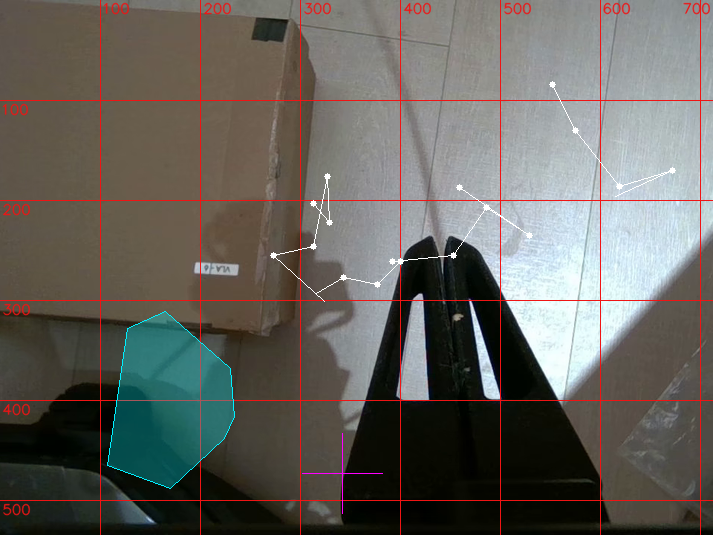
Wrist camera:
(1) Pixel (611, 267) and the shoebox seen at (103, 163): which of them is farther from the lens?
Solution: pixel (611, 267)
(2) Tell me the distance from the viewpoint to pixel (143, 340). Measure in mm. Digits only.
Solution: 605
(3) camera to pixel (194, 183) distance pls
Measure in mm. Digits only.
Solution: 470
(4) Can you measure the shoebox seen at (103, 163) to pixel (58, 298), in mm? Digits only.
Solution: 133
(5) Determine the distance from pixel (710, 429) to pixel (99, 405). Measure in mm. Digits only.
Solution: 686
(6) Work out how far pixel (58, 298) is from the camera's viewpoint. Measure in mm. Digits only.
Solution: 466
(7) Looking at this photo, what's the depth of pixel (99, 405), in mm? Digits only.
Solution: 506
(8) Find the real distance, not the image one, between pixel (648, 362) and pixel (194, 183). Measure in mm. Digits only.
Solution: 549
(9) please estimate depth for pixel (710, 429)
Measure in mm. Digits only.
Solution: 532
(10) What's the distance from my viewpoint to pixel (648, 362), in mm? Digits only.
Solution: 547
